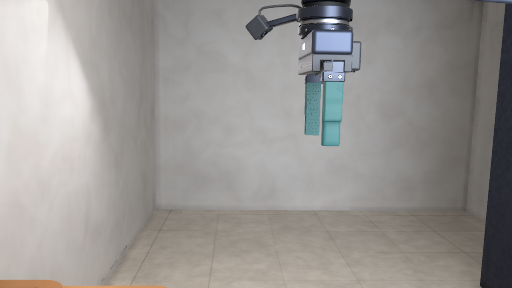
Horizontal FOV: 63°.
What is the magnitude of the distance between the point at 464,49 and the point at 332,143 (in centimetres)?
546.5

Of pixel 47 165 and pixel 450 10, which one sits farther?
pixel 450 10

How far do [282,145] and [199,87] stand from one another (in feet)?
4.094

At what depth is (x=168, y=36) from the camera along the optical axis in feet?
16.471

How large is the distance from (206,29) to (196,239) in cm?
246.5

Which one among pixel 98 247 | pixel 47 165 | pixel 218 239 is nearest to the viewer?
pixel 47 165

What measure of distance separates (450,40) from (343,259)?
10.296 feet

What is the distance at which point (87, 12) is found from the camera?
279.5cm

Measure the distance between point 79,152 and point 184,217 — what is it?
243.9 cm

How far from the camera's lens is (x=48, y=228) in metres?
2.254

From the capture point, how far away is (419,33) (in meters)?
5.150

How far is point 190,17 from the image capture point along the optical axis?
5.004 meters

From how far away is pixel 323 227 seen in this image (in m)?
4.700

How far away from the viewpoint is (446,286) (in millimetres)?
3315

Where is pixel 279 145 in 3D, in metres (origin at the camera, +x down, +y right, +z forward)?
(0.019, 0.294, 5.248)

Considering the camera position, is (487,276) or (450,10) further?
(450,10)

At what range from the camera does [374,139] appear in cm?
529.3

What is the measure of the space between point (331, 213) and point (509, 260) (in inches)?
95.39

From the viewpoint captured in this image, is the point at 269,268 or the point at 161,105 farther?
the point at 161,105

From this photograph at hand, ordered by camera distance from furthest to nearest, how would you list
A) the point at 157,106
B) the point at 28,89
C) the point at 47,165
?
the point at 157,106, the point at 47,165, the point at 28,89

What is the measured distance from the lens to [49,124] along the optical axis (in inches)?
88.57

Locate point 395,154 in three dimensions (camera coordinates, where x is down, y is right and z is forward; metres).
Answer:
(0.133, 1.771, 5.330)

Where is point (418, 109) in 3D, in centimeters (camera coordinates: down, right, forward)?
(-43.3, 204.0, 527.0)
